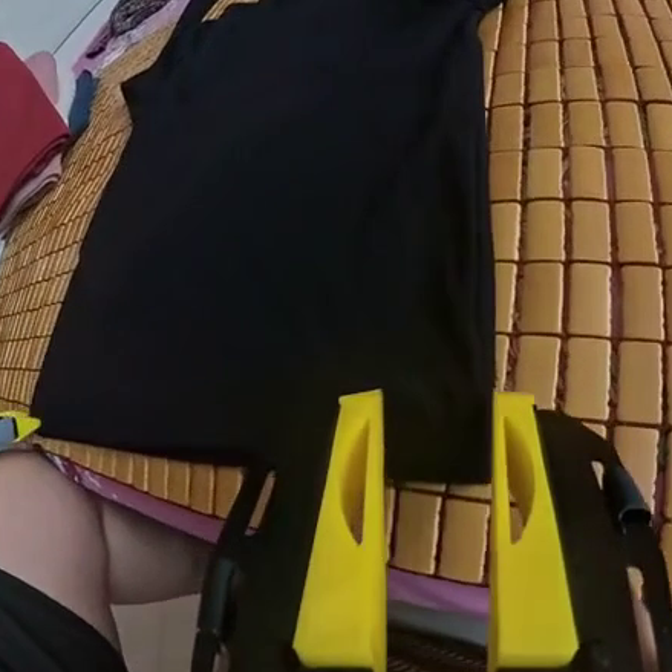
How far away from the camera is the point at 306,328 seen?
0.329 m

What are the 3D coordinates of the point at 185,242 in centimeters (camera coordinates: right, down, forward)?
(-16.2, -10.0, 45.3)

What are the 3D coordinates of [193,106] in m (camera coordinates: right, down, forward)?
(-0.214, -0.325, 0.568)

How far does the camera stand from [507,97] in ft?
1.044

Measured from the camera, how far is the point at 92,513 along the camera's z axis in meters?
0.520

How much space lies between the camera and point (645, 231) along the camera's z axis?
8.84 inches

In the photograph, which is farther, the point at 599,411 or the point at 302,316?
the point at 302,316

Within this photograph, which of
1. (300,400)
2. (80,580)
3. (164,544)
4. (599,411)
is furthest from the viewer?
(164,544)

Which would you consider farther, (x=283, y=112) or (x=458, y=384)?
(x=283, y=112)

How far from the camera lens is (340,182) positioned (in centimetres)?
36.7

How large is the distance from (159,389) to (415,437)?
262 mm

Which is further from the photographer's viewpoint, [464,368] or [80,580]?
[80,580]

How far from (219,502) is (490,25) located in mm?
516

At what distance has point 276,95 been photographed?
0.470 meters

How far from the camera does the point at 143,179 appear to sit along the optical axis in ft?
1.847

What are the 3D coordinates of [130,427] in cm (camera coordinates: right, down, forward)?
(-20.9, 8.4, 40.8)

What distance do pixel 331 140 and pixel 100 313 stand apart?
1.119 feet

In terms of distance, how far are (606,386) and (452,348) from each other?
0.098 m

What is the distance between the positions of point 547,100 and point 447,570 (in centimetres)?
35.9

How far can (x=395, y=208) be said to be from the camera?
32.7 centimetres

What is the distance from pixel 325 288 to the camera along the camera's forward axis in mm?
333

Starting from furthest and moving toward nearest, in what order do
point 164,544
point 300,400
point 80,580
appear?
1. point 164,544
2. point 80,580
3. point 300,400

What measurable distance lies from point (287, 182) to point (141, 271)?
20.4cm
